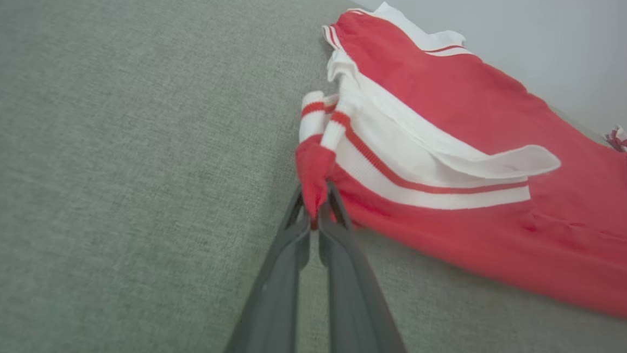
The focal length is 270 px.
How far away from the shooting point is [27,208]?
9.6cm

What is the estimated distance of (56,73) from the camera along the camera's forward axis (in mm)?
127

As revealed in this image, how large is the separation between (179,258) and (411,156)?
12.1 cm

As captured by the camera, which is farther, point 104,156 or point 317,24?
point 317,24

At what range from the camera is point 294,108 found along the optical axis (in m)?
0.170

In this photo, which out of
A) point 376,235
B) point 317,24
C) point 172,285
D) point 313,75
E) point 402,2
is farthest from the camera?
point 402,2

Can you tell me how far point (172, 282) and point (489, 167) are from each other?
17.4 cm

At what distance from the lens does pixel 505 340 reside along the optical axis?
14.0cm

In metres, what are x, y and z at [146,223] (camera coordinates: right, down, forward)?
(-0.070, 0.020, 0.108)

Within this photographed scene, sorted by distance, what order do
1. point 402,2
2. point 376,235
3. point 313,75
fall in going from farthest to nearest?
point 402,2
point 313,75
point 376,235

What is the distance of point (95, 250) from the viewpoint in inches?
3.84

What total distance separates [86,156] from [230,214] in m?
0.068

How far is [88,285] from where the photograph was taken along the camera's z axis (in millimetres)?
92

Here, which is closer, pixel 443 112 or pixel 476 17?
pixel 443 112

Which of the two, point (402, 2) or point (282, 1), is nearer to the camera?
point (282, 1)

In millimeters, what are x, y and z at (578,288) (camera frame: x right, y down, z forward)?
(183, 77, 172)

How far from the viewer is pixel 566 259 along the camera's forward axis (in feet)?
0.572

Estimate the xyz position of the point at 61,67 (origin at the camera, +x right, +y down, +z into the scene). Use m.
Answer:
(-0.130, -0.056, 0.130)

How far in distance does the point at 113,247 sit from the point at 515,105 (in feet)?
1.237

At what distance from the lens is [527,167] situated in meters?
0.158

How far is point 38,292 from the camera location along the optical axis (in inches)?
3.36

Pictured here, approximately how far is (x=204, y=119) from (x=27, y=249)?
0.091 meters

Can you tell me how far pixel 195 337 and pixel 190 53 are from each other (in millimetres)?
158
